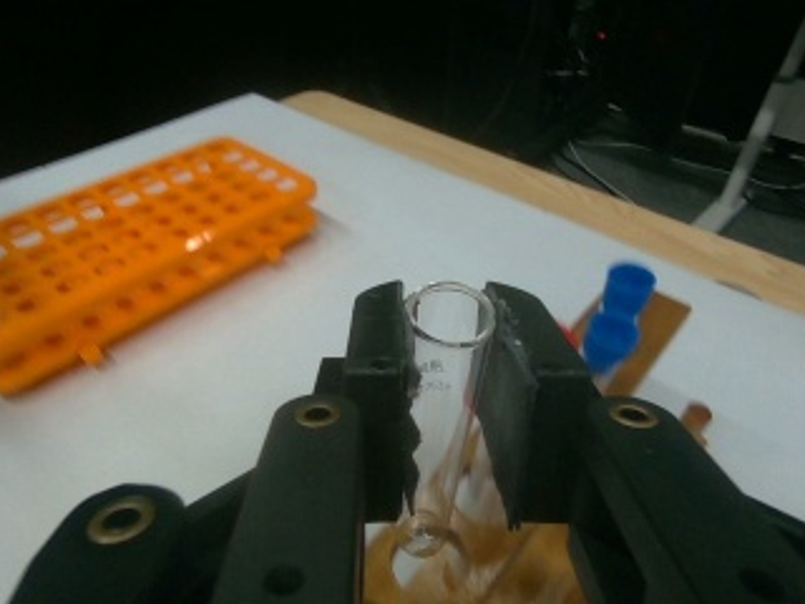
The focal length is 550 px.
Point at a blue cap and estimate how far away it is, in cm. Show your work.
Pixel: (615, 333)
Opposite edges: (596, 314), (620, 362)
Span in the image = √((620 − 596)² + (362 − 314)²) = 54 px
Actual span ≈ 1.7 cm
Distance from the camera = focal length × actual span / span in the image = 550 × 1.7 / 54 = 17.3 cm
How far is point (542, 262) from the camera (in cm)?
40.5
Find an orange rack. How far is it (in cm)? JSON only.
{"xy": [31, 288], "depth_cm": 30.8}
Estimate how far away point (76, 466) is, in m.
0.277
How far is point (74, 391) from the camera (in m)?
0.314
